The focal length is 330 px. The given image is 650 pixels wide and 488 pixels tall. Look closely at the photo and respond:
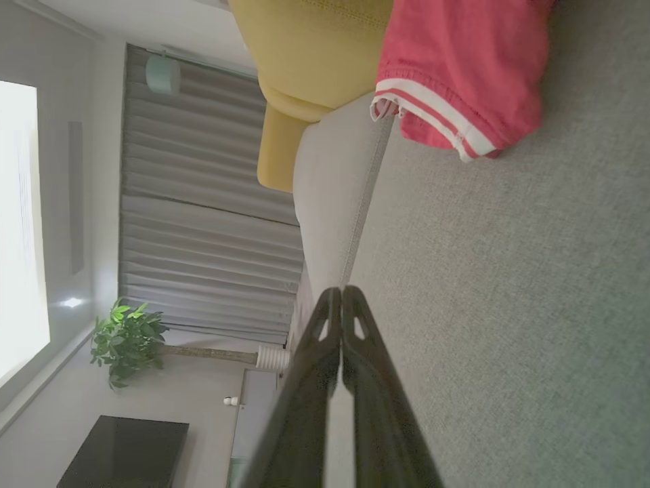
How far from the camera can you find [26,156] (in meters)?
2.665

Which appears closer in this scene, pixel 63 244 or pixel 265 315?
pixel 63 244

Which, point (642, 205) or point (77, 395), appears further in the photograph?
point (77, 395)

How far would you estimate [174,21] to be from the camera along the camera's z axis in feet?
6.712

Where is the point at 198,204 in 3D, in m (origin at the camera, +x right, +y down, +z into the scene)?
(-1.441, -0.445, 3.894)

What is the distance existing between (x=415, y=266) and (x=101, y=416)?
3616 millimetres

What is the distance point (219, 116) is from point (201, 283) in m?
1.936

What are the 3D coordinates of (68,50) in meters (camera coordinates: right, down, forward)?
(-2.216, -1.673, 2.999)

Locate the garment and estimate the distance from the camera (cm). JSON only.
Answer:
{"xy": [460, 75], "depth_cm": 17.5}

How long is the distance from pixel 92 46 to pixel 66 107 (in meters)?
0.664

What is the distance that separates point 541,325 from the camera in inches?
5.65

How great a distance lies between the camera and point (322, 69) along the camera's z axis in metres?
0.804

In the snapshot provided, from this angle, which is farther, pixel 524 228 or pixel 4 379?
pixel 4 379

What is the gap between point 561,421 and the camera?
4.96 inches

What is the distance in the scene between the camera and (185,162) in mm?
3768

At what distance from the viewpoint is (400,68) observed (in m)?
0.222

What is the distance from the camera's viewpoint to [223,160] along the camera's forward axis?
3.817 m

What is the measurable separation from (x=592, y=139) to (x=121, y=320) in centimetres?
422.4
